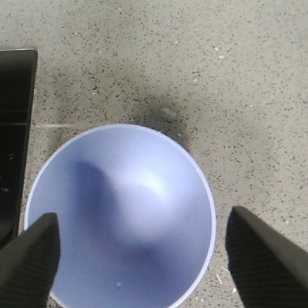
[request] please estimate depth for the light blue bowl @ (123, 218)
(A) 30.4cm
(B) 14.1cm
(C) 6.6cm
(D) 3.1cm
[reply] (A) 30.4cm
[request] What is the depth value of the spot at (282, 180)?
(A) 30.1cm
(B) 17.4cm
[reply] (A) 30.1cm
[request] Report the depth value at the spot at (106, 224).
(A) 30.2cm
(B) 61.1cm
[reply] (A) 30.2cm
